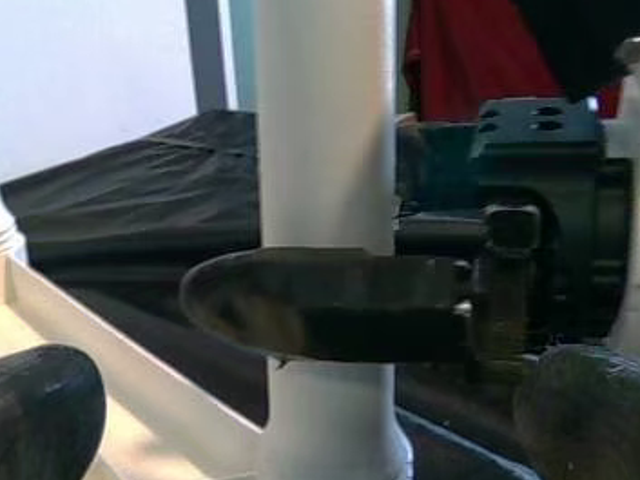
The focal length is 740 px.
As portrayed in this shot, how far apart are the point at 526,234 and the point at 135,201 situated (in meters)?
0.450

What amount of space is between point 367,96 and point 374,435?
0.084 m

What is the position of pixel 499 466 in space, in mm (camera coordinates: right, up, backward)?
(61, -77, -252)

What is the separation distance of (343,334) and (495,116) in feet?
0.229

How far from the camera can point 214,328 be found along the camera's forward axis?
0.571ft

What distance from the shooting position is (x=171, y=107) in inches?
34.26

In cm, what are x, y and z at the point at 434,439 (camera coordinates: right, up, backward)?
(4.1, -7.2, -26.7)

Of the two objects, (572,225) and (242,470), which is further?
(242,470)

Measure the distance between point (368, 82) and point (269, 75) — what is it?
0.022 meters

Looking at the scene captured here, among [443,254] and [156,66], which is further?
[156,66]

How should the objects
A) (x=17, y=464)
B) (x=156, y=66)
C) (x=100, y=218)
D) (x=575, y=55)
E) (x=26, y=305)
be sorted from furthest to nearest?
1. (x=156, y=66)
2. (x=100, y=218)
3. (x=26, y=305)
4. (x=575, y=55)
5. (x=17, y=464)

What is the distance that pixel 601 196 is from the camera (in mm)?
166

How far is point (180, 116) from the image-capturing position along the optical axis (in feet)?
2.891

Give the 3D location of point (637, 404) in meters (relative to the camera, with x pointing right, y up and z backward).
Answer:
(0.034, -0.018, -0.080)

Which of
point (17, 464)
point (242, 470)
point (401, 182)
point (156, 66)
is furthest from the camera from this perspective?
point (156, 66)

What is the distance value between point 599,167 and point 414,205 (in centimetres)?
4.5

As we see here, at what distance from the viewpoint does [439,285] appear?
15.9 cm

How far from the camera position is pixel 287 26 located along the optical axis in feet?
0.528

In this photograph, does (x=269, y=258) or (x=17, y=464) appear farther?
(x=269, y=258)

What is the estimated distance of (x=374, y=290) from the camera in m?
0.159

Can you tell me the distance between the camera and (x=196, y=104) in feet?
2.982

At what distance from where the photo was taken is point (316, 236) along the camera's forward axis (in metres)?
0.172
